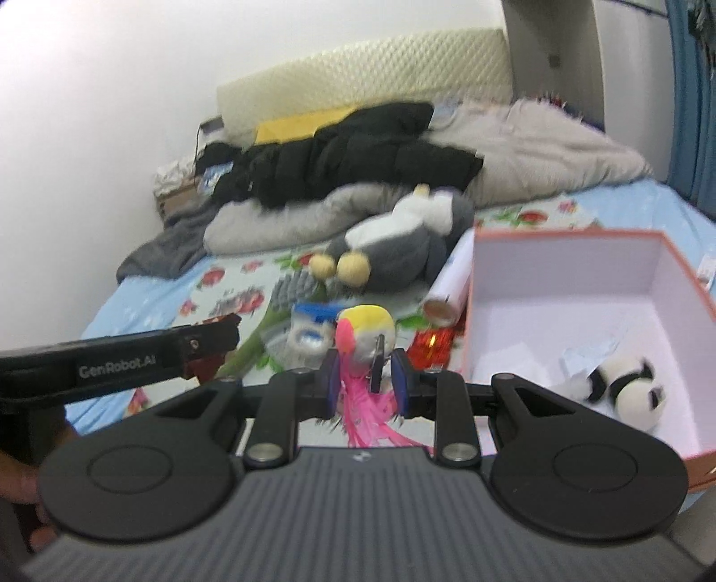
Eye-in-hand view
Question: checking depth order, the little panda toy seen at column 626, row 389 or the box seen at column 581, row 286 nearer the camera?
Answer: The little panda toy.

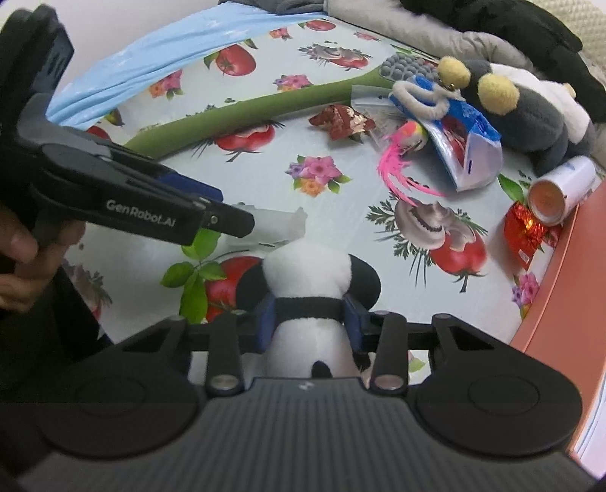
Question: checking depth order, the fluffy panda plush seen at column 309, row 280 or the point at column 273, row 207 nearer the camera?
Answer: The fluffy panda plush seen at column 309, row 280.

